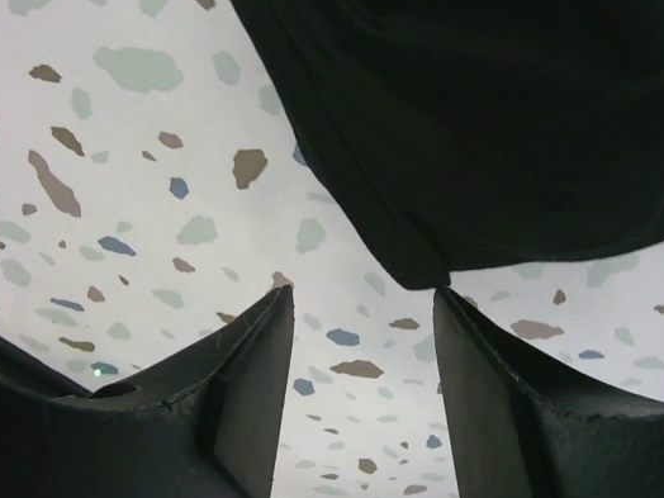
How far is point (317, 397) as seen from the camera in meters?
0.277

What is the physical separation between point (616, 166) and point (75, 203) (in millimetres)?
203

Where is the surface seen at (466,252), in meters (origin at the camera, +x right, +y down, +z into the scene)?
(0.052, 0.001, 0.189)

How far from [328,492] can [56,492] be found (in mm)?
353

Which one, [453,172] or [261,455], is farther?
[453,172]

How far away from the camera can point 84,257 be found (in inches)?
9.04

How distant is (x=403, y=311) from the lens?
0.220 meters

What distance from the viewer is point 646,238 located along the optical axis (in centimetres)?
17.3

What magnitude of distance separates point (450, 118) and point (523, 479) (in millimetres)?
114

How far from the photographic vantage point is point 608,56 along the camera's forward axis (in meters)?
0.133

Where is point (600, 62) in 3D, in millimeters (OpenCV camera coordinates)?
(76, -53, 135)

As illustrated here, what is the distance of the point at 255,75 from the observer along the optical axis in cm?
15.8

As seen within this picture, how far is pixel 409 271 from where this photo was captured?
0.202 m

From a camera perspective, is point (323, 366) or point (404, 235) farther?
point (323, 366)

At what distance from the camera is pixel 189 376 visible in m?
0.085

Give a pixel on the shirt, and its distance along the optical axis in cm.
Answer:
[508, 93], 14.6 cm

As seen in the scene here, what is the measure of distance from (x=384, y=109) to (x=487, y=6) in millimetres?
41

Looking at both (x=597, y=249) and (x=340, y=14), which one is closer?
(x=340, y=14)
